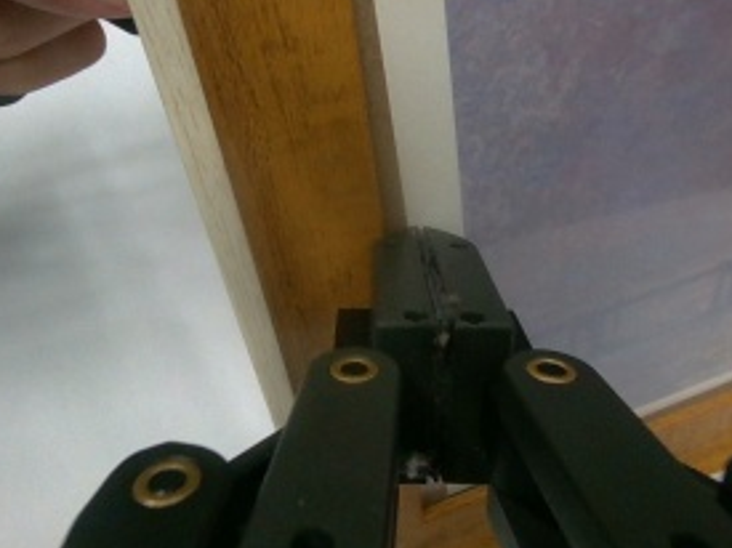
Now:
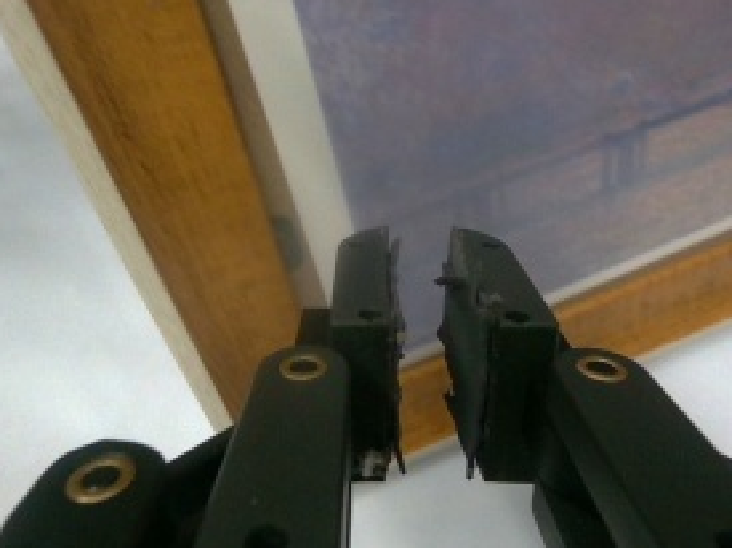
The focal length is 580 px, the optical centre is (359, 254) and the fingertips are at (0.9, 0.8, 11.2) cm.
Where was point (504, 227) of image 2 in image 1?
[612, 347]
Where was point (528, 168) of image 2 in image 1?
[645, 294]
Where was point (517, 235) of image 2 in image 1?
[623, 354]
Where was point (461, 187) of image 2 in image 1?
[580, 312]
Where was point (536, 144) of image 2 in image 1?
[657, 272]
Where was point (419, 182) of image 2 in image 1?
[543, 308]
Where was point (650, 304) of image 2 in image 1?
out of view
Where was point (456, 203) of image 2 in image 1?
[572, 327]
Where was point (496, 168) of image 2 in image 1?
[615, 294]
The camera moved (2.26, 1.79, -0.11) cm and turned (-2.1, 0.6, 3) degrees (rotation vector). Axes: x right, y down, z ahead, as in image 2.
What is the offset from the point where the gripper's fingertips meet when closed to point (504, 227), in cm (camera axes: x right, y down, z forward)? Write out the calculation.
In image 1: (612, 347)
Lens distortion: small
With the camera's turn undone = (612, 347) rotated by (2.1, -0.6, -3) degrees = (608, 312)
Shift in x = 608 − 504 = 104 px
Pixels from centre = 608 − 359 = 249 px
Depth = (focal length × move right − pixels from centre × move ahead) ÷ shift = (580 × 2.26 − 249 × (-0.11)) ÷ 104 = (1310.8 − (-27.39)) ÷ 104 = 1338.19 ÷ 104 = 12.9 cm
Right of the camera = (x − centre x) × depth ÷ focal length = (504 − 359) × 12.9 ÷ 580 = 3.2 cm
Down from the camera = (y − centre y) × depth ÷ focal length = (227 − 254) × 12.9 ÷ 580 = -0.6 cm
Offset = (right, down, depth) − fingertips = (3.2, -0.6, 12.9) − (0.9, 0.8, 11.2) = (2.3, -1.4, 1.7) cm
Between the fingers? no
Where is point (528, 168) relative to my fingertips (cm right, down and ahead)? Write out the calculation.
In image 1: (645, 294)
Lens distortion: small
With the camera's turn undone = (645, 294) rotated by (2.1, -0.6, -3) degrees = (638, 258)
Shift in x = 638 − 528 = 110 px
Pixels from centre = 638 − 359 = 279 px
Depth = (focal length × move right − pixels from centre × move ahead) ÷ shift = (580 × 2.26 − 279 × (-0.11)) ÷ 110 = (1310.8 − (-30.69)) ÷ 110 = 1341.49 ÷ 110 = 12.2 cm
Right of the camera = (x − centre x) × depth ÷ focal length = (528 − 359) × 12.2 ÷ 580 = 3.6 cm
Down from the camera = (y − centre y) × depth ÷ focal length = (168 − 254) × 12.2 ÷ 580 = -1.8 cm
Offset = (right, down, depth) − fingertips = (3.6, -1.8, 12.2) − (0.9, 0.8, 11.2) = (2.7, -2.6, 1.0) cm
Between the fingers? no
